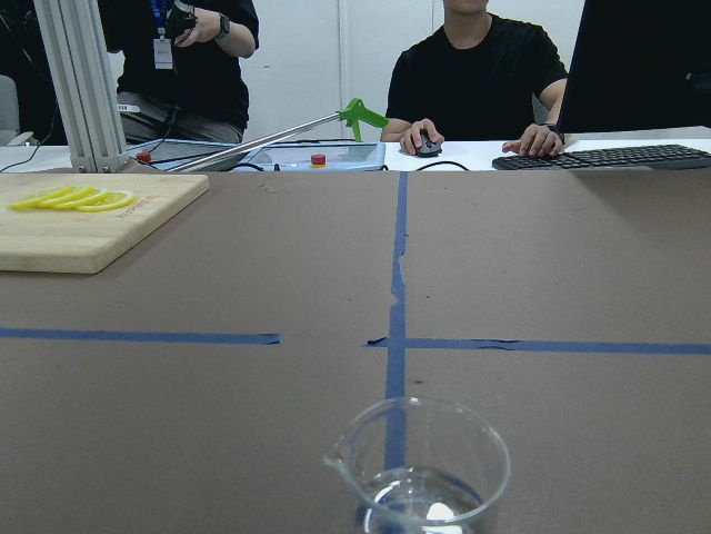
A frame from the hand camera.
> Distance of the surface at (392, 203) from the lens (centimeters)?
55.6
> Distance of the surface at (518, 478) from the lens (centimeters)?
21.6
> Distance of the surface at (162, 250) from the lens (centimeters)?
44.9
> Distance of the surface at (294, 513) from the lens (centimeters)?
20.3
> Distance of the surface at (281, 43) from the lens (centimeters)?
238.6
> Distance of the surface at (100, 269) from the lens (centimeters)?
41.0
